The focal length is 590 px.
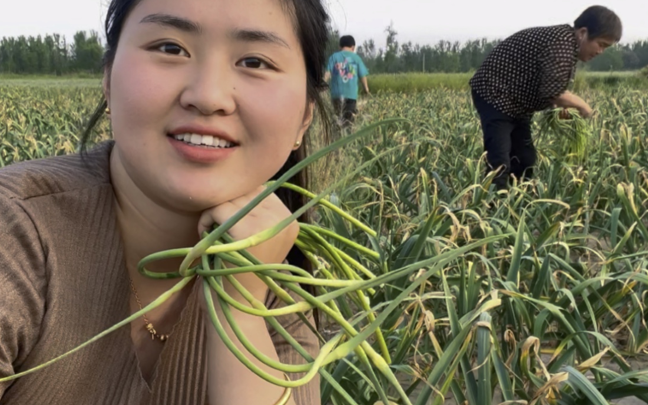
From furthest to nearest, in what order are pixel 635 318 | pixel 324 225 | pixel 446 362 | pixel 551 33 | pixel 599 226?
pixel 551 33, pixel 599 226, pixel 324 225, pixel 635 318, pixel 446 362

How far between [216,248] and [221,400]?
28 cm

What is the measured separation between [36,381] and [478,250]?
5.09 feet

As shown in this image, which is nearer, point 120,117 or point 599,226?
point 120,117

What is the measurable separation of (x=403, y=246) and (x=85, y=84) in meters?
23.7

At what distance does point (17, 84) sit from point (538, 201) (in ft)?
87.0

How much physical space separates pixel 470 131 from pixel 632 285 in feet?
11.9

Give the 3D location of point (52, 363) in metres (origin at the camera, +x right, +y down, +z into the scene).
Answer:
(-0.38, 0.23, 0.85)

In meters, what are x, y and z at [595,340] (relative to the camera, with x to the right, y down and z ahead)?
(0.77, 0.39, 1.69)

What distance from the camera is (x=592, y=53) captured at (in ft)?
11.8

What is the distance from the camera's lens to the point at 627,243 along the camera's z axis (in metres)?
2.25

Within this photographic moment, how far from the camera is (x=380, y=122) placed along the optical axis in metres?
0.56

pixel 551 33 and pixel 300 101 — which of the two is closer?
pixel 300 101

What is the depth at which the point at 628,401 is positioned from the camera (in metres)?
1.75

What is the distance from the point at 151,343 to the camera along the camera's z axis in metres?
1.02

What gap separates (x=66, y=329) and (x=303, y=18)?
565 millimetres

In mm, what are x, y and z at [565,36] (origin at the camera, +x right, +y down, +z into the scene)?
(1420, -975, 3450)

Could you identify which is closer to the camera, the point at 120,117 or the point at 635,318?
the point at 120,117

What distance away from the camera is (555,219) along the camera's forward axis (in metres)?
2.23

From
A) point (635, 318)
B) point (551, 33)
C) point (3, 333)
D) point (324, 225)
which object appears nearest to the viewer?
point (3, 333)

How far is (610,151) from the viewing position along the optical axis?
3.81m

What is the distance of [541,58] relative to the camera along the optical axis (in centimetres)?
349

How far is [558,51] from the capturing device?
3.46 meters
